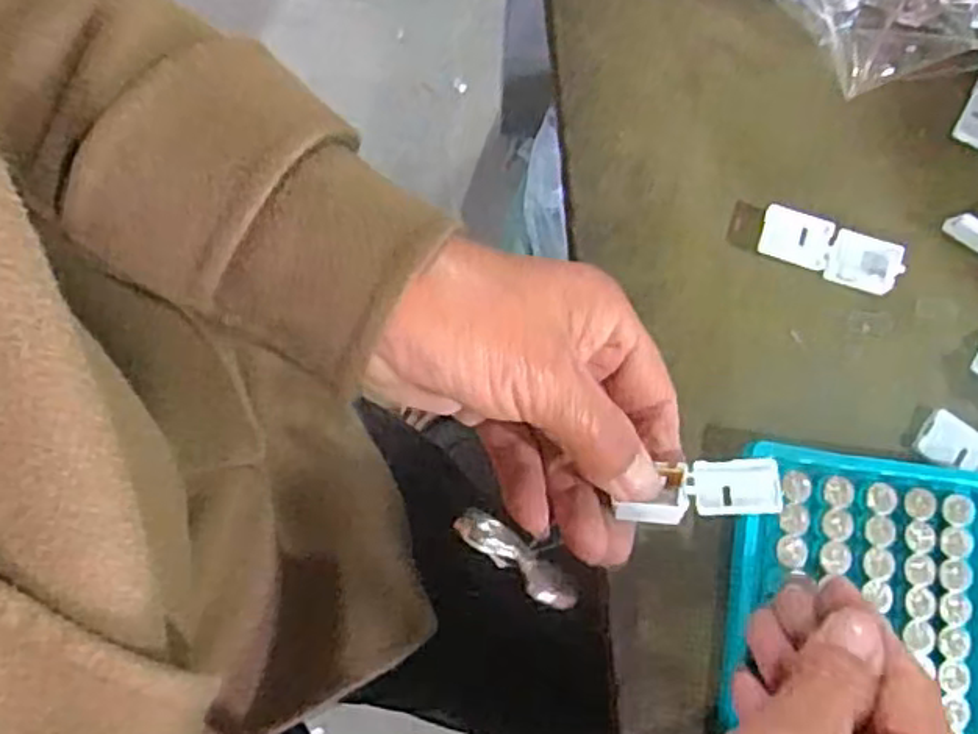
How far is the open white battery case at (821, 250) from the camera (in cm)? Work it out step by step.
Edge pixels: (761, 225), (903, 273)
Actual size ≈ 5.8 cm
Size in pixels = sqrt((903 - 761)^2 + (273 - 225)^2) = 150 px
Focal length ≈ 870 px
Depth = focal length * actual size / size in pixels = 870 * 5.8 / 150 = 33.6 cm
